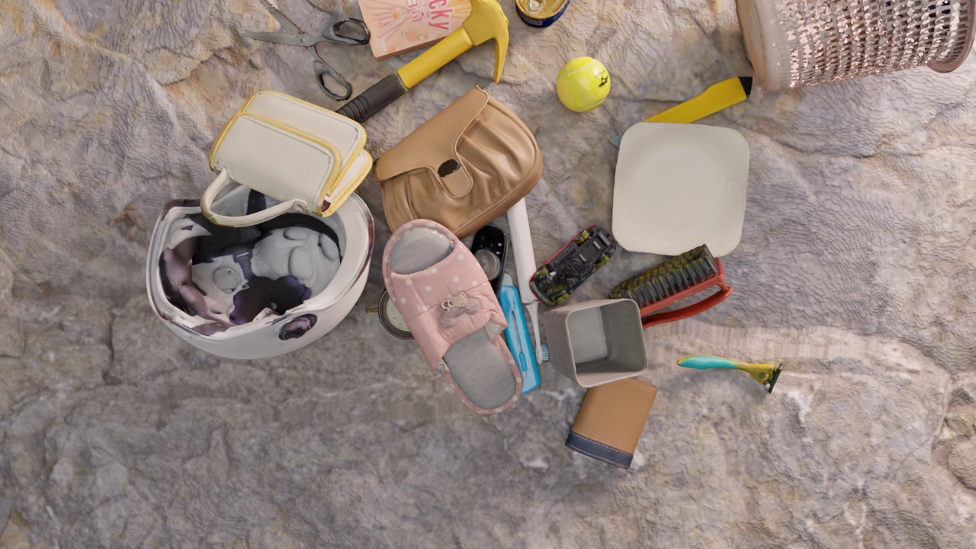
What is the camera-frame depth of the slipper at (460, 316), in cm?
83.4
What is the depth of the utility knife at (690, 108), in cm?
87.7
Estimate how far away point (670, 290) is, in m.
0.829
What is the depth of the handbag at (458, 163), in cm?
84.7
